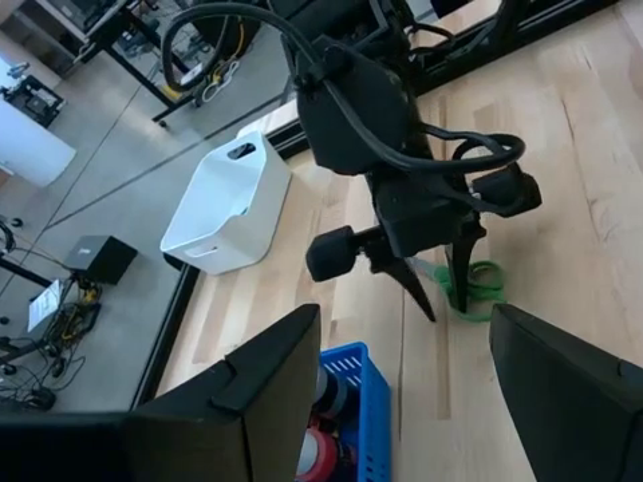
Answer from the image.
I want a half-size crop that includes the scissors located at (485, 292). Which half do I discard, right or left?
Answer:
left
Sideways bump of the scissors located at (485, 292) with the gripper: trailing edge is left or right, camera view?
Answer:
left
